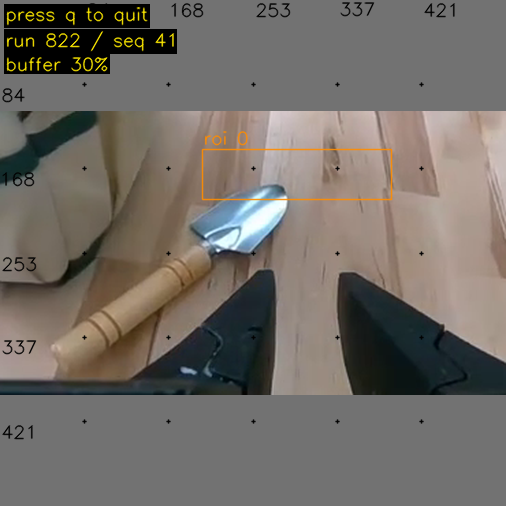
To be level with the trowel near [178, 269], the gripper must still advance 12.5 cm.
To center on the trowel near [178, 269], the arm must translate left.
